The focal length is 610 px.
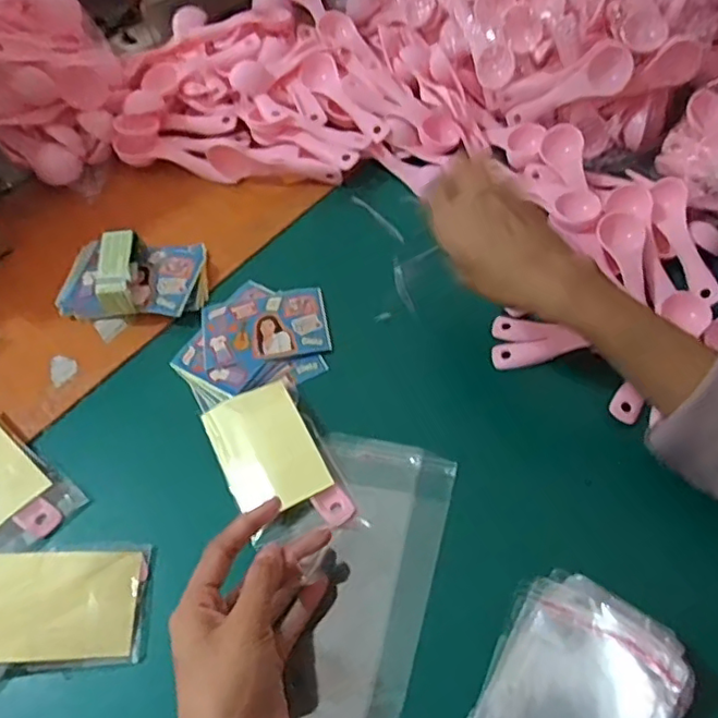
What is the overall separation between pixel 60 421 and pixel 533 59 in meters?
0.47

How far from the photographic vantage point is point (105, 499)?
1.375ft

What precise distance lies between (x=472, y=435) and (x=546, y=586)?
0.16 metres

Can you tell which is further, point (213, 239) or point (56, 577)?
point (213, 239)

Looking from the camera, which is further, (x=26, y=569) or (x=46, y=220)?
(x=46, y=220)

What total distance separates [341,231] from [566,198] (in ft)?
0.61

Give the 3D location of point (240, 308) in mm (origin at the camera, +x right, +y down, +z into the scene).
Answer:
(-88, -37, 486)

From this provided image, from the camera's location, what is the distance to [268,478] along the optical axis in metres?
0.40

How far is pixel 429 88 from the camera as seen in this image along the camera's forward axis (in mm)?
565

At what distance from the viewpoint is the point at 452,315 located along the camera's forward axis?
46.1 centimetres

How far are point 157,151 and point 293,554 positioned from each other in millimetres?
408

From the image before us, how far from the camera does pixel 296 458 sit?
405 mm

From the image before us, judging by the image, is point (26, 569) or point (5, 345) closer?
point (26, 569)

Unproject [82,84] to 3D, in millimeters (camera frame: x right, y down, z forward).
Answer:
(-226, -226, 562)

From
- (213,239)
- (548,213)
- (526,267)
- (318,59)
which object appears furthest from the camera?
(318,59)

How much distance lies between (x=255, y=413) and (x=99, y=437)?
0.367 feet

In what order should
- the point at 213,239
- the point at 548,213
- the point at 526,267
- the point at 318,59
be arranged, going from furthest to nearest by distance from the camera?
the point at 318,59 → the point at 213,239 → the point at 548,213 → the point at 526,267

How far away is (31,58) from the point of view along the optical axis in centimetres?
54.1

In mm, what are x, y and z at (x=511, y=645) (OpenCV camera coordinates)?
(85, 160, 322)

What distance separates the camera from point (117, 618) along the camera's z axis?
369 millimetres

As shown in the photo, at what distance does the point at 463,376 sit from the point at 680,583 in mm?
209

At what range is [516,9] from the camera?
1.714 ft

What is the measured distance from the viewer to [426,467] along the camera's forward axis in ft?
1.30
